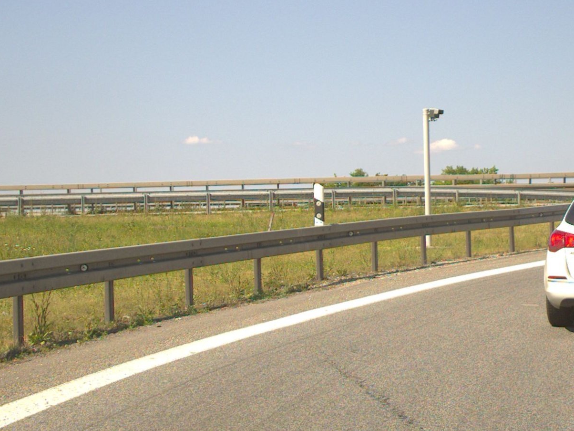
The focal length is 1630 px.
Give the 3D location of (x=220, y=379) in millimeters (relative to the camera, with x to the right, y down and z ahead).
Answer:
(-483, 1170, 11775)

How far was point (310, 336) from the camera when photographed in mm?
14985

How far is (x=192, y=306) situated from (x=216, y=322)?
1.54 m

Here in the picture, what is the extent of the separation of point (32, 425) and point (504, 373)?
14.2 ft

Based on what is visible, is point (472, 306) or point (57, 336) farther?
point (472, 306)

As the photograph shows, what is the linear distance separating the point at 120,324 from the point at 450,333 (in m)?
3.11

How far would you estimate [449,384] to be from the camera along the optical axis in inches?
466

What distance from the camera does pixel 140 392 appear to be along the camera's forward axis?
437 inches

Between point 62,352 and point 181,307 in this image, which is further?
point 181,307

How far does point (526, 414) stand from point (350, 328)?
17.5 ft

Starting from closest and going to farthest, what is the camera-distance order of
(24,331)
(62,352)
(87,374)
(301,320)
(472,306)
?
(87,374), (62,352), (24,331), (301,320), (472,306)

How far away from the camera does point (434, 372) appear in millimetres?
12530

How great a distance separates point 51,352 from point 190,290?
7.04m

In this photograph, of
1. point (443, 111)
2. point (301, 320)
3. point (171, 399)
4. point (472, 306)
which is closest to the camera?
point (171, 399)

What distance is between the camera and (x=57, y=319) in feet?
55.0

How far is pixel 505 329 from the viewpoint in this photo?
15.8 metres

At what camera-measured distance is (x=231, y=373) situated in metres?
12.2

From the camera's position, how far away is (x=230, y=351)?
44.8ft

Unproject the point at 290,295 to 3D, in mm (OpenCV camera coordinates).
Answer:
(44, 919, 18965)

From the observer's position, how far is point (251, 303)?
18.0 meters

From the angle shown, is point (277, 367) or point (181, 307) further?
point (181, 307)

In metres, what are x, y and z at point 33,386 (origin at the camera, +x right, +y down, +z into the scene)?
(-1.73, 1.16, 11.23)

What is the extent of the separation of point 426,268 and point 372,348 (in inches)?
379
